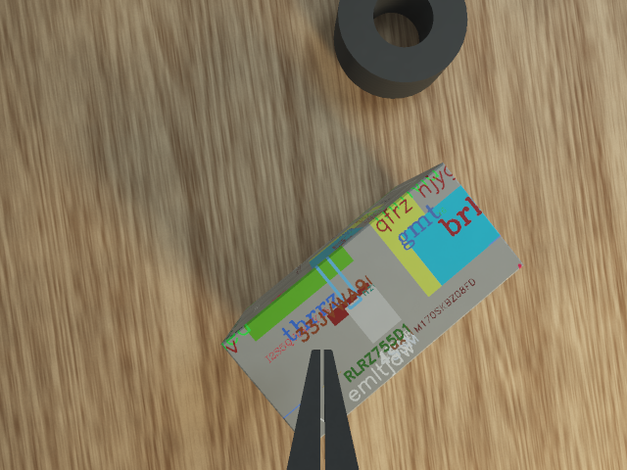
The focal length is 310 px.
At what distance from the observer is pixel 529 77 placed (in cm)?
18.3

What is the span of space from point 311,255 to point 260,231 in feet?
0.10

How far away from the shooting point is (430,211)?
120 mm

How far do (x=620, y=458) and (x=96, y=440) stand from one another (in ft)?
1.00

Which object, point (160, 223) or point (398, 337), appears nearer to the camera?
point (398, 337)

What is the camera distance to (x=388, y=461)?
0.18m

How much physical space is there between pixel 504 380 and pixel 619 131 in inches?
6.52

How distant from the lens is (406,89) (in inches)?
6.62

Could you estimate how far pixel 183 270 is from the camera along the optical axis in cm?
17.2

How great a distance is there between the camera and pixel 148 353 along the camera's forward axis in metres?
0.17

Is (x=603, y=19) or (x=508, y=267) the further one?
(x=603, y=19)

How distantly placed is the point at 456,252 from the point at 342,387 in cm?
6.9

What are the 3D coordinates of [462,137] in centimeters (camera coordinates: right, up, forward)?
(8.8, 5.7, 18.1)

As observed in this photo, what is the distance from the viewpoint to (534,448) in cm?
18.2

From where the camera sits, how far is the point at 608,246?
18.5 centimetres

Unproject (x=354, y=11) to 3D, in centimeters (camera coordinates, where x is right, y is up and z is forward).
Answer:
(2.1, 11.6, 15.9)
